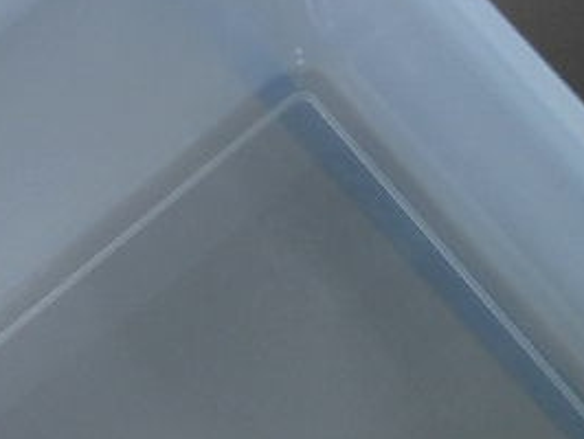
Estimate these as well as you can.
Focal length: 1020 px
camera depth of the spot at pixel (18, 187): 22.2 cm
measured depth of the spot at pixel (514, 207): 20.2 cm
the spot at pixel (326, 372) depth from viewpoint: 24.3 cm
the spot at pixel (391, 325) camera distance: 24.4 cm
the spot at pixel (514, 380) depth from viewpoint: 23.7 cm
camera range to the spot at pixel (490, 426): 23.5 cm
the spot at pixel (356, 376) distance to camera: 24.2 cm
